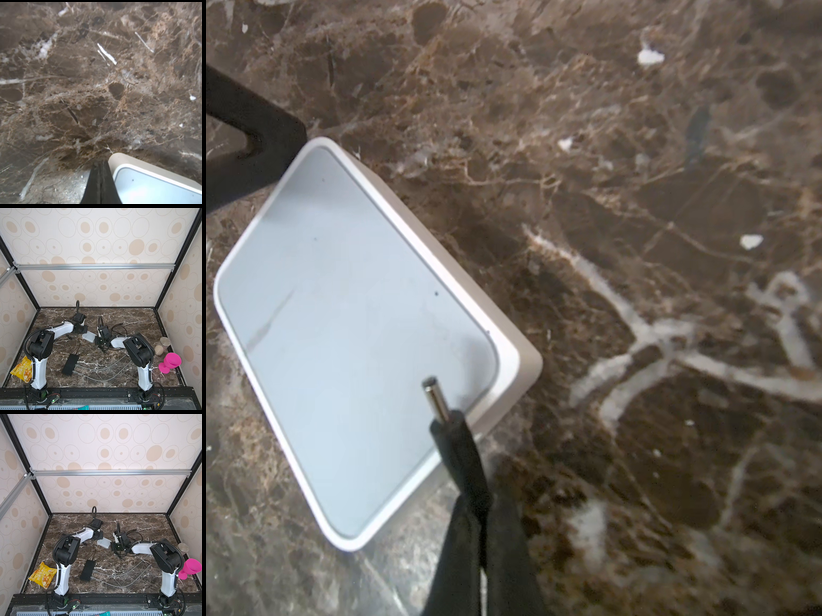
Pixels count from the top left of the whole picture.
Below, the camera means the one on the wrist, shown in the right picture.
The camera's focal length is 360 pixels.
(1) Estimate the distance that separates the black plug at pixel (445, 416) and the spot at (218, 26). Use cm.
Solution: Measured in 3D, the distance from the black plug at pixel (445, 416) to the spot at (218, 26) is 25.0 centimeters.
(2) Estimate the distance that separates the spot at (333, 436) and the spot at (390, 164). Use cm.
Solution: Measured in 3D, the distance from the spot at (333, 436) to the spot at (390, 164) is 9.1 centimeters.
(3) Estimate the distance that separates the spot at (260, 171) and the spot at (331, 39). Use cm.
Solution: Measured in 3D, the distance from the spot at (260, 171) to the spot at (331, 39) is 8.1 centimeters.
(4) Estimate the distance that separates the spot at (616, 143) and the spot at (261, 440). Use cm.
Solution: Measured in 3D, the distance from the spot at (616, 143) to the spot at (261, 440) is 15.9 centimeters.
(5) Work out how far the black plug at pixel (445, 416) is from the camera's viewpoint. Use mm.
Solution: The black plug at pixel (445, 416) lies at roughly 82 millimeters from the camera.
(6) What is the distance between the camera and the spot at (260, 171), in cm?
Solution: Relative to the camera, the spot at (260, 171) sits at a depth of 11.1 centimeters.
